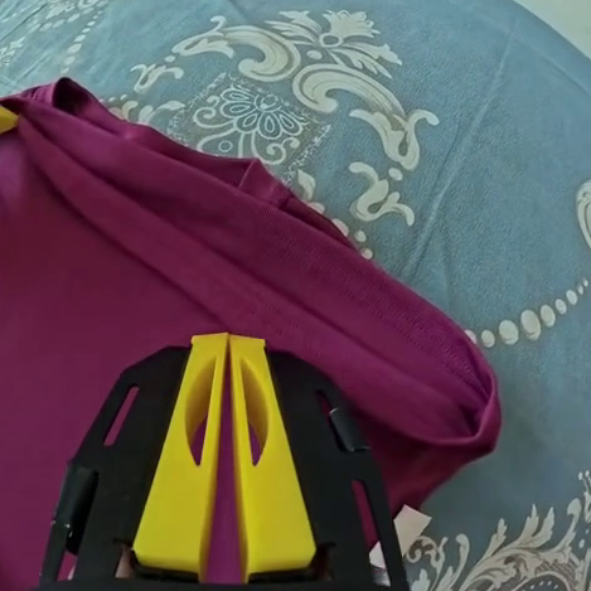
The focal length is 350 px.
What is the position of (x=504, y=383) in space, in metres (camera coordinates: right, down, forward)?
(0.178, 0.066, 0.268)

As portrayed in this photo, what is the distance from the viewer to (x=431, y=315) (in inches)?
9.91

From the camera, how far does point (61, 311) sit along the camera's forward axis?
9.99 inches

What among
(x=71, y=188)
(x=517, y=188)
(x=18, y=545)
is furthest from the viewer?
(x=517, y=188)

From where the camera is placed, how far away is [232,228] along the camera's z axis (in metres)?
0.266

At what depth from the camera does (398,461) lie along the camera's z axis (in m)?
0.226

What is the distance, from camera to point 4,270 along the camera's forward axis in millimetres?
262

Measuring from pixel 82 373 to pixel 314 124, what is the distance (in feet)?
1.038

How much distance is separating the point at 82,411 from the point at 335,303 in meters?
0.213

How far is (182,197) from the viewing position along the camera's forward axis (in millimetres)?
270

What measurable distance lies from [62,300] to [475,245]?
0.368 metres

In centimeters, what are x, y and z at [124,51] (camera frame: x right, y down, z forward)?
(-20.5, -33.5, 37.6)

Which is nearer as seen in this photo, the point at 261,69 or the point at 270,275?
the point at 270,275

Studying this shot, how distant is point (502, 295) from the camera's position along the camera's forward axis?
293mm

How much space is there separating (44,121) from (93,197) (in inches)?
5.42

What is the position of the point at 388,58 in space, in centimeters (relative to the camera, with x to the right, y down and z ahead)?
(12.2, -28.5, 37.9)

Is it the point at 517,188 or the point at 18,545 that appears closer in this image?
the point at 18,545

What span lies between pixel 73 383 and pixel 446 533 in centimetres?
32.1

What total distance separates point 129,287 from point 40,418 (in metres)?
0.133

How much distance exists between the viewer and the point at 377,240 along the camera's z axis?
301mm

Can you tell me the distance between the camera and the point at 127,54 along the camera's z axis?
0.372 meters

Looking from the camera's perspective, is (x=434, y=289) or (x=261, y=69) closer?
(x=434, y=289)

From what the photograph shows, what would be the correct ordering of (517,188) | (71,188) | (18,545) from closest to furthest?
(18,545), (71,188), (517,188)
